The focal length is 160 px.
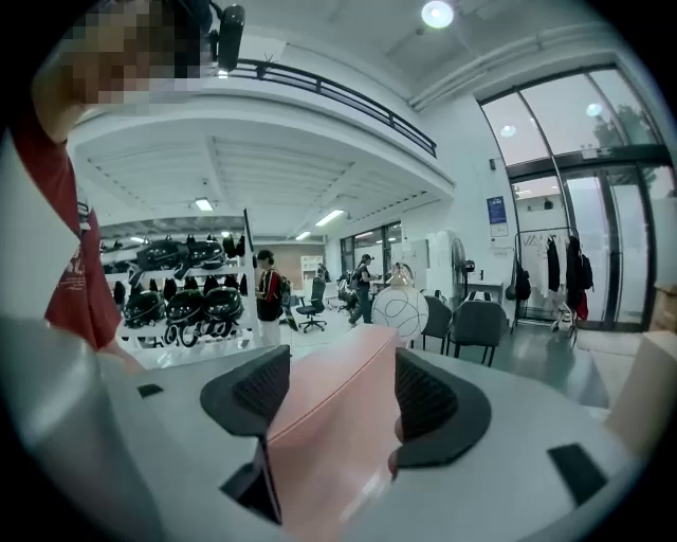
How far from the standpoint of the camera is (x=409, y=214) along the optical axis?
3.498m

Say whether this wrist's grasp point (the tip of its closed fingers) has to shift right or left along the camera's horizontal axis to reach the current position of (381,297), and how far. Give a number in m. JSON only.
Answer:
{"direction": "right", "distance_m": 0.097}

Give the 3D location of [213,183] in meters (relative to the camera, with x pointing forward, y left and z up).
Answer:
(1.805, 1.886, 1.259)

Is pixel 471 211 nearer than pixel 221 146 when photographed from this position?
No

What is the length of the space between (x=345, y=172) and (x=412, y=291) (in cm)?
250.8

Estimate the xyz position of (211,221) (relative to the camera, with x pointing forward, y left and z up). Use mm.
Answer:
(1095, 1097, 400)

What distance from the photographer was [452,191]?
8.263 ft

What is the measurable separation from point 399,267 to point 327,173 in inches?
99.20

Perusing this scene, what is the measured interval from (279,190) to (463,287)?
3691 millimetres

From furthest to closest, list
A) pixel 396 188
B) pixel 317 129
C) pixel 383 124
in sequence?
1. pixel 396 188
2. pixel 383 124
3. pixel 317 129

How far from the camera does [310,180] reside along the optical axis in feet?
8.245

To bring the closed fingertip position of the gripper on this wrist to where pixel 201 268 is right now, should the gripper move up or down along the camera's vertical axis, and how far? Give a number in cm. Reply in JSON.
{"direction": "up", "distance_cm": 6.0}

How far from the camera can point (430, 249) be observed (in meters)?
2.809

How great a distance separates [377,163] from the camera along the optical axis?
5.734 feet

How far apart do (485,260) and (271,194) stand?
13.482ft

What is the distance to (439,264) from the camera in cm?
265.9

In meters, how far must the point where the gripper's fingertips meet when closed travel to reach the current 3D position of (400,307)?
0.244

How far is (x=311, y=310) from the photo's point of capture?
3311mm

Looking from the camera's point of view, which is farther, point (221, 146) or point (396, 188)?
point (396, 188)

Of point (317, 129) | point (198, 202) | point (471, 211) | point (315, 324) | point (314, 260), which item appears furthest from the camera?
point (314, 260)

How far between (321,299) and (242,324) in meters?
2.489

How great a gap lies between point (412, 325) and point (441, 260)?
112.98 inches

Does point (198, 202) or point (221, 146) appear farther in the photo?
point (198, 202)

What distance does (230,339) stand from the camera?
1.490 metres

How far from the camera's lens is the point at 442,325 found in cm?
124.6

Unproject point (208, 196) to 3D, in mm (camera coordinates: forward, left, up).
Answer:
(2335, 2489, 1370)

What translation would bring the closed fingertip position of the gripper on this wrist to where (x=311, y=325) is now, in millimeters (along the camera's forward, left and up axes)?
(3544, 707, -1287)
